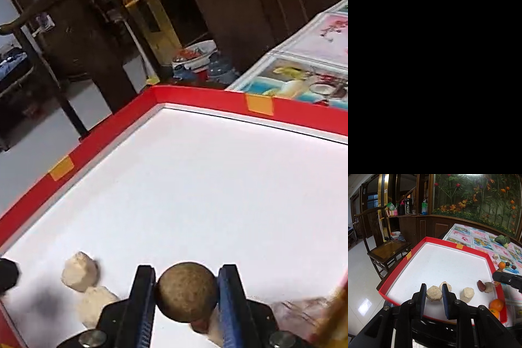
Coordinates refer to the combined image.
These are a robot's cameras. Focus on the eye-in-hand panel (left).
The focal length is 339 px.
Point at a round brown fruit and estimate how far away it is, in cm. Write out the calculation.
Pixel: (185, 291)
Endpoints: (187, 261), (187, 323)
Size in the image = 323 - 261 = 62 px
Real size ≈ 2.2 cm
Depth = focal length × real size / size in the image = 339 × 2.2 / 62 = 12.0 cm
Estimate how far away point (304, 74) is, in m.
0.323
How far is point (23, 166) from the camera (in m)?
2.684
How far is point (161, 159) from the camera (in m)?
0.295
